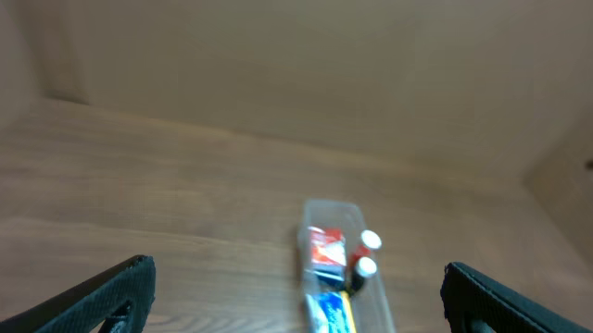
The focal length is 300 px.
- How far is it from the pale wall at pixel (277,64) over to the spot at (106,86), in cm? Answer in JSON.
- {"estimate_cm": 44.7}
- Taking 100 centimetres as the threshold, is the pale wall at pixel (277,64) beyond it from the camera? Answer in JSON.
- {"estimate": false}
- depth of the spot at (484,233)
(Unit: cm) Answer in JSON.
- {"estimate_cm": 87.5}
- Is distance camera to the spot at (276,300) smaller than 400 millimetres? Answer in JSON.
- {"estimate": false}
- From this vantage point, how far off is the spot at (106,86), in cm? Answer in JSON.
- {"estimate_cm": 77.0}
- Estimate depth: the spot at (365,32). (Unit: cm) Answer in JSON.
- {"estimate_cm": 72.3}
